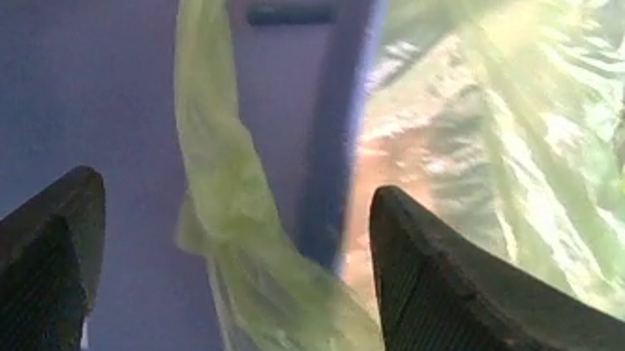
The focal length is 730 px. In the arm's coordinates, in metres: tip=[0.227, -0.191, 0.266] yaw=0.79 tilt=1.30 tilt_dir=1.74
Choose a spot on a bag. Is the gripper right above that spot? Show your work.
Bag: at (282, 276)
Where the gripper would land: (234, 193)
Offset right in the picture: about -0.002 m
Offset up in the picture: about -0.015 m
Picture right, in the arm's axes = (cos(yaw), sin(yaw)) = (cos(0.79), sin(0.79)) = (0.704, 0.710)
Picture up, in the arm's axes = (-sin(yaw), cos(yaw)) = (-0.710, 0.704)
Move = offset right * picture right + offset up * picture up = -0.002 * (0.704, 0.710) + (-0.015) * (-0.710, 0.704) = (0.009, -0.012) m
New position = tip + move = (0.227, -0.191) + (0.009, -0.012) = (0.236, -0.203) m
Distance to move = sqrt(0.009^2 + (-0.012)^2) = 0.015 m
Lined up (within 0.02 m)? 0.015 < 0.02, so yes
